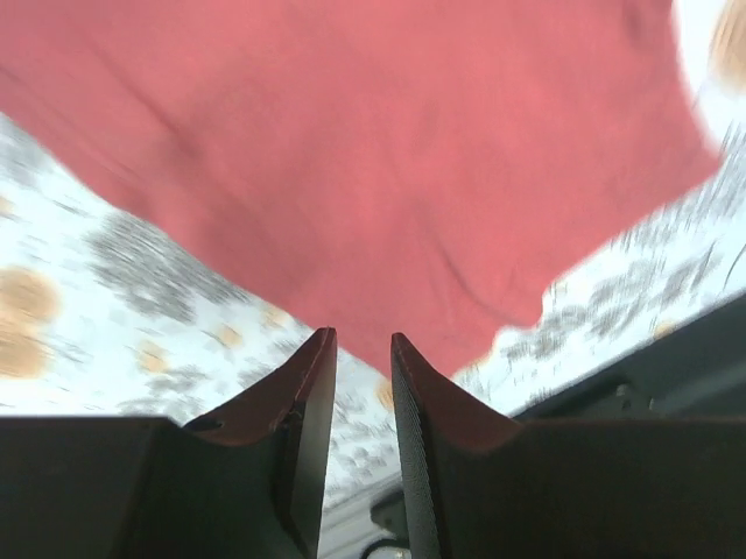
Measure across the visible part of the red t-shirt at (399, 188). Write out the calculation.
Actual size ≈ 25.0 cm
Endpoints: (91, 188), (689, 188)
Size in the image = 689 − 91 = 598 px
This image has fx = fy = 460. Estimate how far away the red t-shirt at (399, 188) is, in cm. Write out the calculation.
Distance from the camera = focal length × actual size / size in the image = 460 × 25.0 / 598 = 19.2 cm
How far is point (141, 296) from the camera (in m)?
0.218
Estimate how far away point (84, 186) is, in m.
0.187
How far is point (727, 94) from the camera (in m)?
0.170
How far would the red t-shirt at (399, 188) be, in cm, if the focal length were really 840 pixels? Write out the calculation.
Distance from the camera = focal length × actual size / size in the image = 840 × 25.0 / 598 = 35.1 cm
